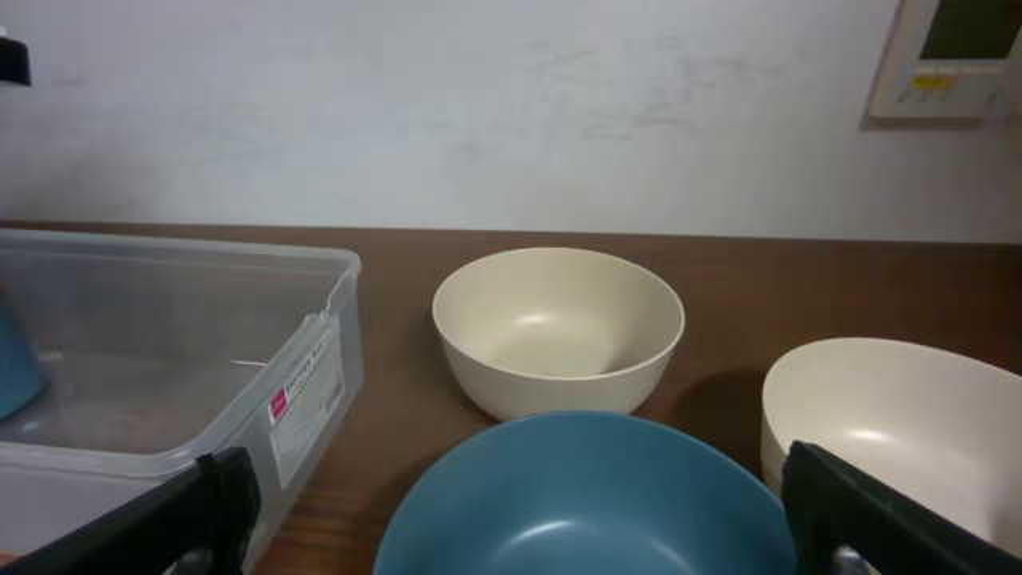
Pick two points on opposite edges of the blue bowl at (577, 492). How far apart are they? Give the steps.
Actual size ≈ 15.2 cm
Edges: (409, 493), (770, 493)
Apparent size = 770 − 409 = 361 px
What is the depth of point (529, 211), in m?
0.627
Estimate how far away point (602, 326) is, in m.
0.426
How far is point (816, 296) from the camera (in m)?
0.500
